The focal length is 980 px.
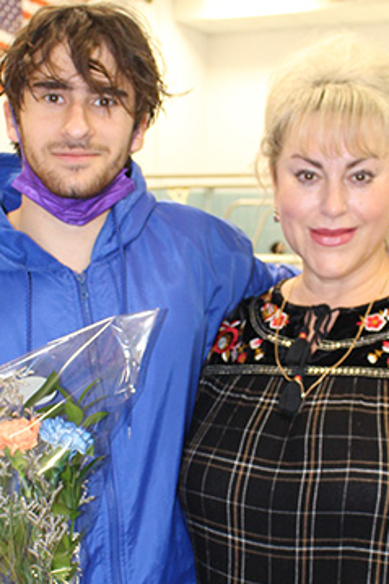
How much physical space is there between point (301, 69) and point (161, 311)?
401mm

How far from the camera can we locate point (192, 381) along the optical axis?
148 cm

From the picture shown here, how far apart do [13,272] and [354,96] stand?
545mm

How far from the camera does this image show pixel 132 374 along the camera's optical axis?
126 centimetres

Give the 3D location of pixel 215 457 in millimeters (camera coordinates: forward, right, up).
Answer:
(1357, 29, -231)

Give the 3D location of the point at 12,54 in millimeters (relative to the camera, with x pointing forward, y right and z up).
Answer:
(1565, -287, 374)

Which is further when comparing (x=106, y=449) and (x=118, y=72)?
(x=118, y=72)

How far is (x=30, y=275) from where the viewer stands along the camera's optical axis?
4.72 feet

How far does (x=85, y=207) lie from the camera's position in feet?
4.93

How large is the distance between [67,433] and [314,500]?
1.10ft

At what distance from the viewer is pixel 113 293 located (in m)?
1.46

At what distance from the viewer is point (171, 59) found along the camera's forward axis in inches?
506

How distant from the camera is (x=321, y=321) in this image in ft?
4.62

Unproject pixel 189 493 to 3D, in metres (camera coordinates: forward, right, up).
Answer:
(1.37, -0.01, -0.28)

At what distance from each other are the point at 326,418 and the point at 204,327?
1.02 feet

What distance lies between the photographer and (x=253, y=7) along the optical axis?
40.6ft

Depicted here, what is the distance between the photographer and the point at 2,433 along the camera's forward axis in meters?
1.13

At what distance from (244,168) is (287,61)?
12.1 metres

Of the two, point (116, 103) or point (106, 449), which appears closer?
point (106, 449)

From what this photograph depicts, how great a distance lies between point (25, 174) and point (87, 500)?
535mm

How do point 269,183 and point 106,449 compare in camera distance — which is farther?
point 269,183
